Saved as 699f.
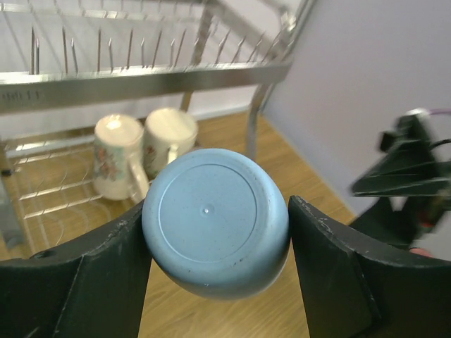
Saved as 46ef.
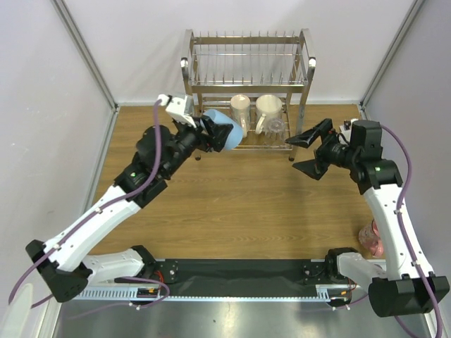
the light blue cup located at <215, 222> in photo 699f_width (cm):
6
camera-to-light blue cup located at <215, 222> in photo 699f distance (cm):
11
